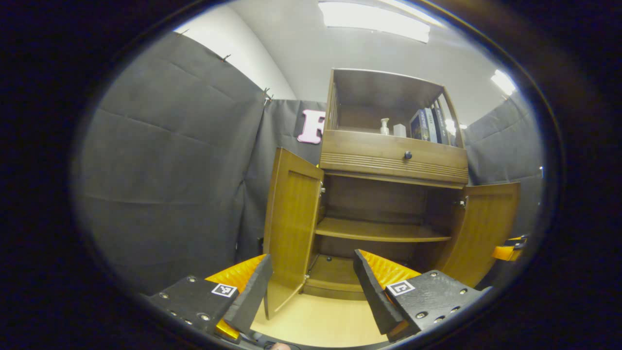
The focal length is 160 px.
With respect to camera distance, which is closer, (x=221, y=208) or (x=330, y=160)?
(x=330, y=160)

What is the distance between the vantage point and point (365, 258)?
0.391 ft

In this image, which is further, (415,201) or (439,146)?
(415,201)

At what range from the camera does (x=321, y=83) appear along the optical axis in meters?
2.059

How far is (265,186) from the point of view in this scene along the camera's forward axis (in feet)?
3.414

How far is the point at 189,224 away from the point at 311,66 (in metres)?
2.484

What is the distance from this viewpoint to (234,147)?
925 mm

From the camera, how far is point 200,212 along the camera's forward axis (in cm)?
67.3

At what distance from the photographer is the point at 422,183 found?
1.421 feet

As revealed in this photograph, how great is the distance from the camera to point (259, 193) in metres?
1.030

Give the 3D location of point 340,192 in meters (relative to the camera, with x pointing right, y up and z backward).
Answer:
(0.162, -0.090, -0.810)

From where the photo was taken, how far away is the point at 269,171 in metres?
1.069

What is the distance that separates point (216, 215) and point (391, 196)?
3.306 ft

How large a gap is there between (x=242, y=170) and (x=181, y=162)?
45.4 centimetres

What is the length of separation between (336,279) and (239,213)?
2.499 ft

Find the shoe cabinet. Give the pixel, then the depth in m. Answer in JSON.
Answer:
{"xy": [388, 195], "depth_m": 0.774}

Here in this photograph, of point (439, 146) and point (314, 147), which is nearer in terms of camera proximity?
point (439, 146)

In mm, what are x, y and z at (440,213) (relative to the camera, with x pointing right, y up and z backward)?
(632, -198, -543)
